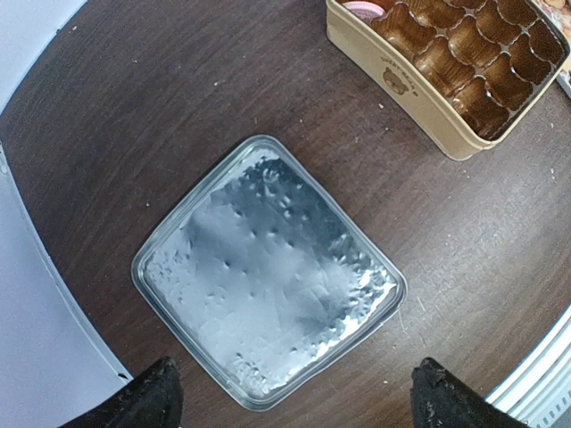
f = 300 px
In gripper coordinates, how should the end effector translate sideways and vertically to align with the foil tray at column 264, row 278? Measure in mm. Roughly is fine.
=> Left by 27 millimeters, then down by 57 millimeters.
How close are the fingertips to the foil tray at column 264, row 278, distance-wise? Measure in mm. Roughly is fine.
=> 157 millimeters.
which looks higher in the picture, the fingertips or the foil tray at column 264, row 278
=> The foil tray at column 264, row 278.
